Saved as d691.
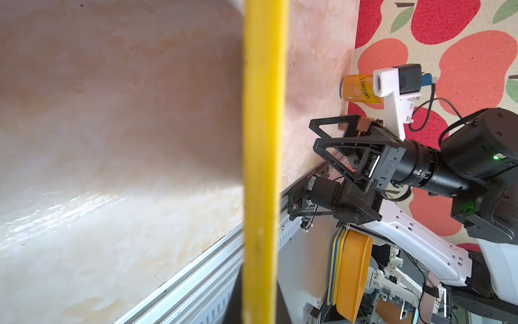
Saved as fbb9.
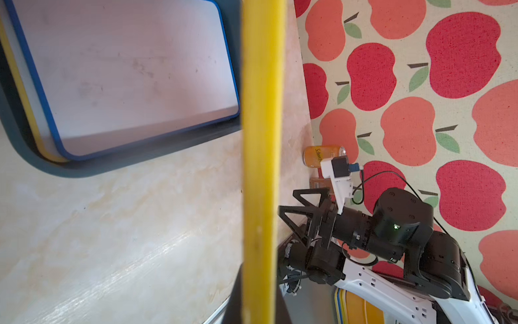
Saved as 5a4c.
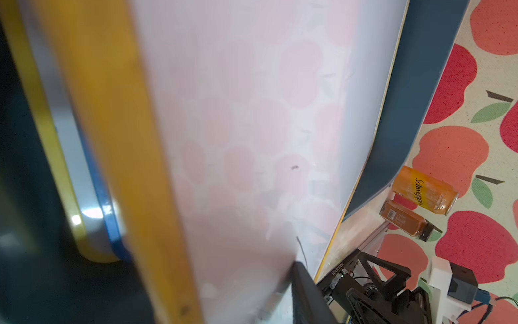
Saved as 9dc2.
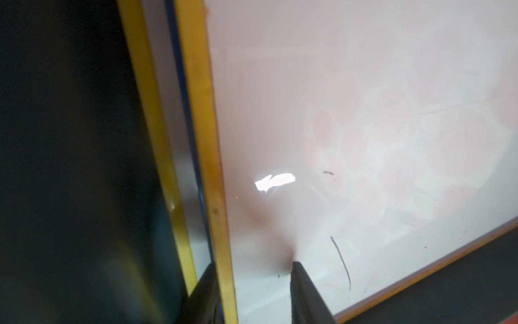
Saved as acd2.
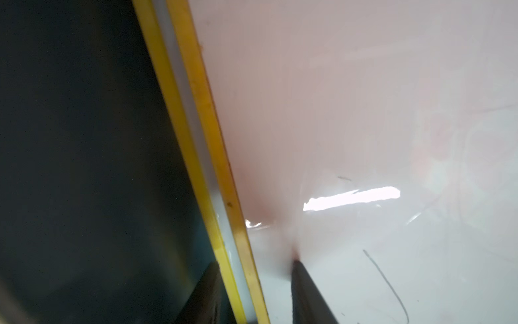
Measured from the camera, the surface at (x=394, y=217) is 89 mm away.
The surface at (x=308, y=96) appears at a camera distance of 67 mm.
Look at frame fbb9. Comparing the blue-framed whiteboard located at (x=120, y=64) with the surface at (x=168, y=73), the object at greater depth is the surface at (x=168, y=73).
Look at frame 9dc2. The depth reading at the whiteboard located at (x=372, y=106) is 73 mm.
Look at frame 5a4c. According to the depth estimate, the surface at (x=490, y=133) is 492 mm from the camera.
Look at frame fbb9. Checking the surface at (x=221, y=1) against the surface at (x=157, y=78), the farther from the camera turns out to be the surface at (x=221, y=1).
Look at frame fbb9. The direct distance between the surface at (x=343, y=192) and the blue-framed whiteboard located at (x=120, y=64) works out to 392 mm.
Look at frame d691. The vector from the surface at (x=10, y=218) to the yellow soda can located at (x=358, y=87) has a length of 608 mm.
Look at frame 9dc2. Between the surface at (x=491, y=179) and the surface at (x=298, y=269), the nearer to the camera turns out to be the surface at (x=298, y=269).
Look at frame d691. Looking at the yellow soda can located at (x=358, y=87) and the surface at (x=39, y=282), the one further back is the yellow soda can located at (x=358, y=87).
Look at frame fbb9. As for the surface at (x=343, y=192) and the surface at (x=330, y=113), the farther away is the surface at (x=330, y=113).
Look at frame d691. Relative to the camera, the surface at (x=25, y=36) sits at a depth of 131 mm.
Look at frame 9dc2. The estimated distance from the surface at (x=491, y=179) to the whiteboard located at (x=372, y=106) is 97 mm.
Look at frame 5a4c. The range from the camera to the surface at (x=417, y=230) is 532 mm.
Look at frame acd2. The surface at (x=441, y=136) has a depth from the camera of 73 mm.
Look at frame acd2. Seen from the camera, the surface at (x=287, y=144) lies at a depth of 76 mm.
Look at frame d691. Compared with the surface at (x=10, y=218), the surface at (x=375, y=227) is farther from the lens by 302 mm.
